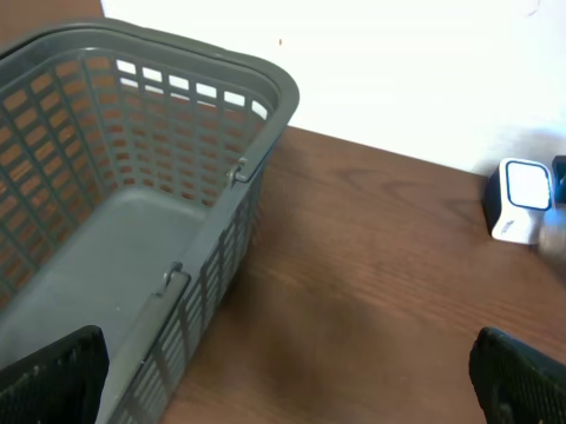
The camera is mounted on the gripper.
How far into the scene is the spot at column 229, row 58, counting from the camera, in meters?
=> 0.405 meters
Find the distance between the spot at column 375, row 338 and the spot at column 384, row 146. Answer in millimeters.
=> 393 millimeters
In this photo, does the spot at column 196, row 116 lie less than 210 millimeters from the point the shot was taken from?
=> no
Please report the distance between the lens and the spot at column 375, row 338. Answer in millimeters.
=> 514 millimeters
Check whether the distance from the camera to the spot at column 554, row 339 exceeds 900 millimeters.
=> no
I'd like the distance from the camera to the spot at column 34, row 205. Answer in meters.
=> 0.474 meters
